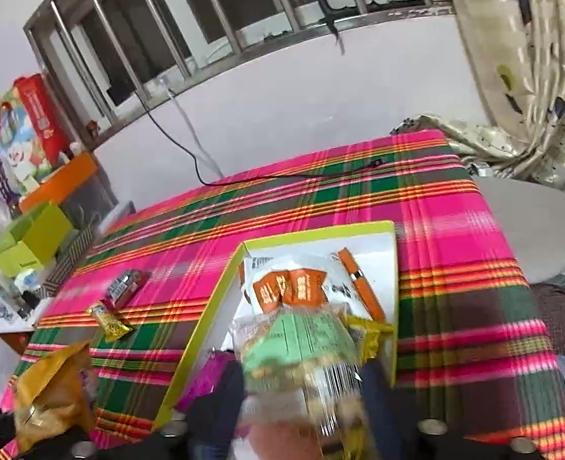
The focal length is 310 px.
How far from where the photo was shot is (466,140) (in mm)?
543

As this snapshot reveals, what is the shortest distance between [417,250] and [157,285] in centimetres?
31.6

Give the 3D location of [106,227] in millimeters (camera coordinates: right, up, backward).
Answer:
(-500, 26, -797)

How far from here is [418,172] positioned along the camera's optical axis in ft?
1.220

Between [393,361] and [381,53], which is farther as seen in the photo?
[381,53]

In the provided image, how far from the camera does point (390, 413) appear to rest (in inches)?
2.95

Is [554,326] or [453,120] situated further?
[453,120]

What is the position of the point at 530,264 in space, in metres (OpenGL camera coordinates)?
(0.426, -0.039, -0.417)

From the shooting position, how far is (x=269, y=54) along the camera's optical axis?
23.87 inches

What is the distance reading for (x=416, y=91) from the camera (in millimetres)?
576

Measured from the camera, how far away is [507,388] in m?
0.135

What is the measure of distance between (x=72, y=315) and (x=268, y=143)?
55.1 centimetres

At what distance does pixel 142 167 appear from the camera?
0.839m

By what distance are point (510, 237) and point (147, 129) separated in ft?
2.848

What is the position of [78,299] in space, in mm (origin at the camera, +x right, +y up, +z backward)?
(-373, -107, -474)

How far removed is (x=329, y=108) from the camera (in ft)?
2.130

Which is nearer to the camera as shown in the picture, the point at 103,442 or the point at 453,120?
the point at 103,442

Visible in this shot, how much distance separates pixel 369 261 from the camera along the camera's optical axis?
0.269 meters

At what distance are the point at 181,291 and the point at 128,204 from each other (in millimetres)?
688

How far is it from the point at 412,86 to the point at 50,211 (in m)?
0.867

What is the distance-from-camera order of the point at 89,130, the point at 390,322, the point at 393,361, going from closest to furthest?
the point at 393,361, the point at 390,322, the point at 89,130

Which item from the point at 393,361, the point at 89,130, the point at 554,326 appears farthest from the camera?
the point at 89,130

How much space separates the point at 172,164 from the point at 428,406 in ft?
2.692
